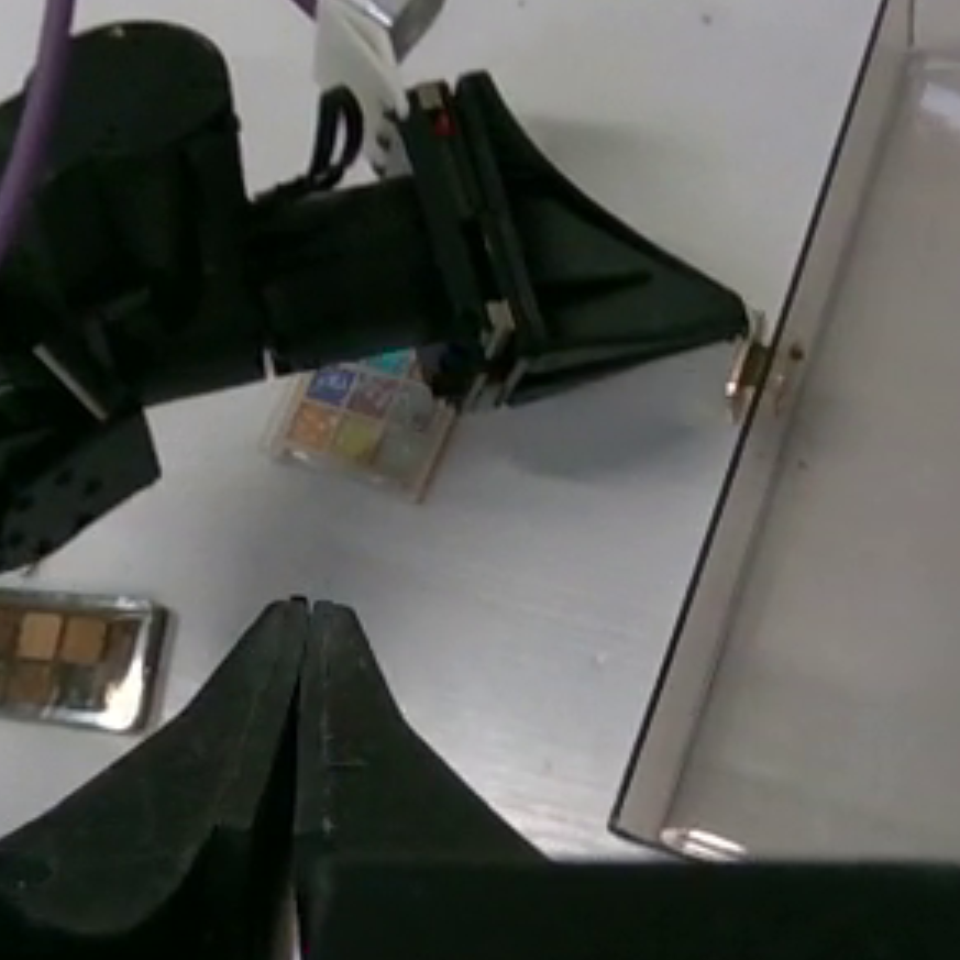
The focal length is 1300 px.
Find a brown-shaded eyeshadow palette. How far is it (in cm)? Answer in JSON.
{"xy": [18, 651], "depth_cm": 52.8}
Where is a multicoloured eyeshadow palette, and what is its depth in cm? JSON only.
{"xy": [364, 423], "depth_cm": 51.5}
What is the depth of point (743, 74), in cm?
52.1
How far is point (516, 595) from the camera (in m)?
0.47
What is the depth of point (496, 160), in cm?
41.0
